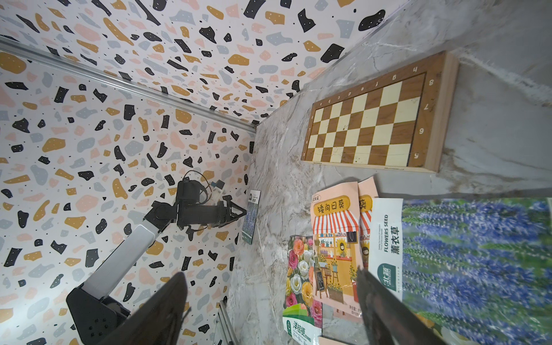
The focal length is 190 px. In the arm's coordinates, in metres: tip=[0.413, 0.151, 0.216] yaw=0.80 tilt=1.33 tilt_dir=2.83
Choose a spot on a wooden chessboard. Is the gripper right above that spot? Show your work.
Wooden chessboard: at (378, 125)
Spot straight below the gripper: (466, 295)
Error right in the image ~ 0.000 m
Error up in the image ~ 0.182 m
Image right, in the arm's axes = (cos(yaw), sin(yaw)) = (cos(0.80), sin(0.80)) = (0.697, 0.717)
Image up, in the arm's axes = (-sin(yaw), cos(yaw)) = (-0.717, 0.697)
Move = error right * image right + error up * image up = 0.000 * (0.697, 0.717) + 0.182 * (-0.717, 0.697) = (-0.130, 0.127) m
Goal = tip + move = (0.413, 0.151) + (-0.130, 0.127) = (0.283, 0.278) m
Length of the move = sqrt((-0.130)**2 + 0.127**2) = 0.182 m
Lined up (within 0.02 m)? 0.182 >= 0.02, so no
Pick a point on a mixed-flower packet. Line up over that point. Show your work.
Mixed-flower packet: at (302, 318)
Spot straight below the gripper: (466, 295)
Error right in the image ~ -0.262 m
Error up in the image ~ -0.022 m
Image right, in the arm's axes = (cos(yaw), sin(yaw)) = (cos(0.80), sin(0.80)) = (0.697, 0.717)
Image up, in the arm's axes = (-sin(yaw), cos(yaw)) = (-0.717, 0.697)
Move = error right * image right + error up * image up = -0.262 * (0.697, 0.717) + (-0.022) * (-0.717, 0.697) = (-0.167, -0.203) m
Goal = tip + move = (0.413, 0.151) + (-0.167, -0.203) = (0.246, -0.052) m
Length of the move = sqrt((-0.167)**2 + (-0.203)**2) = 0.263 m
Lined up to begin with (within 0.02 m)? 0.263 >= 0.02, so no
